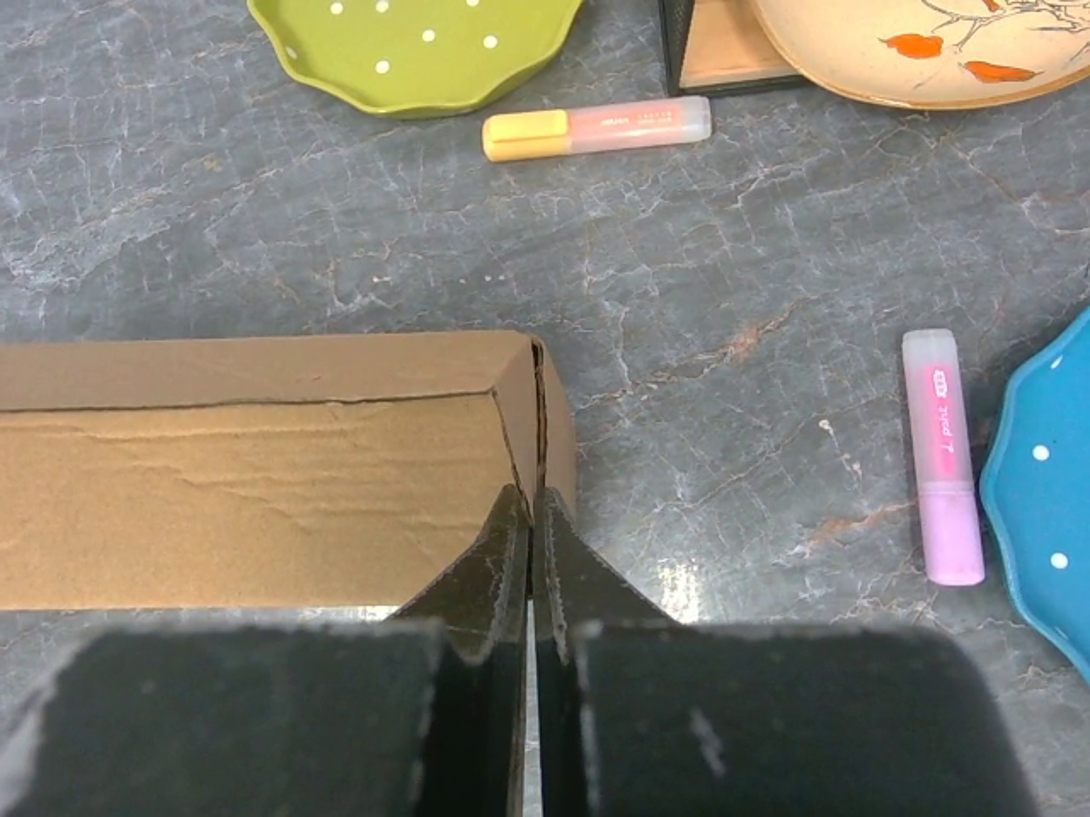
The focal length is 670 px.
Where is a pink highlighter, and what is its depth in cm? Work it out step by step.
Pixel: (942, 457)
Edge pixels: (926, 329), (957, 585)
Apparent size = sqrt((957 - 926)^2 + (585 - 329)^2) = 258 px
Actual size ≈ 11.9 cm
Distance = focal length * actual size / apparent size = 670 * 11.9 / 258 = 30.9 cm
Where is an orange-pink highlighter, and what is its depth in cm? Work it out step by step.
Pixel: (598, 128)
Edge pixels: (482, 140), (711, 118)
Apparent size = sqrt((711 - 482)^2 + (140 - 118)^2) = 230 px
Actual size ≈ 11.8 cm
Distance = focal length * actual size / apparent size = 670 * 11.8 / 230 = 34.4 cm
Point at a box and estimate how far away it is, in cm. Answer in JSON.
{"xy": [239, 494], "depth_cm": 14.9}
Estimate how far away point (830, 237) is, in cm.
33.7
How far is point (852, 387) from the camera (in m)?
0.325
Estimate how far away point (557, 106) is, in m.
0.360
